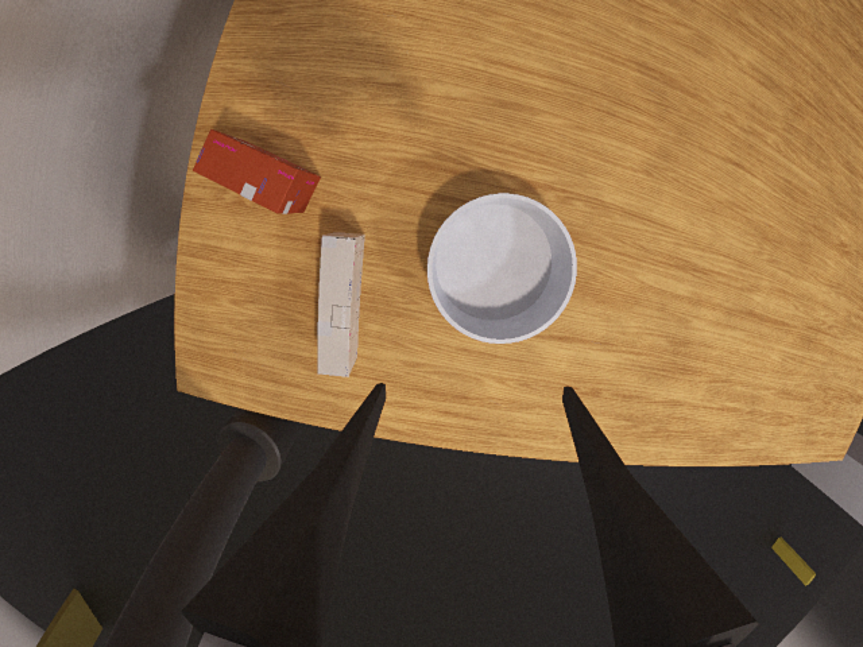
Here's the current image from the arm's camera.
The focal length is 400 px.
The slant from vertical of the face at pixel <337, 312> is 90 degrees.
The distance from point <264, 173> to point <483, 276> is 237 millimeters.
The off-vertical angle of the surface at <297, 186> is 1 degree.
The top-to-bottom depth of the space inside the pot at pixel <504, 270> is 53 millimeters.
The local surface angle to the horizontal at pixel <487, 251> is 0 degrees.
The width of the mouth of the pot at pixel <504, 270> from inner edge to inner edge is 131 millimeters.
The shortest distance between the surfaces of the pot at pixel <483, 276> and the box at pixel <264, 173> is 132 millimeters.
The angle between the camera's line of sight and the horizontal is 74 degrees.
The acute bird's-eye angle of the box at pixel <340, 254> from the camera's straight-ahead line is 8 degrees.
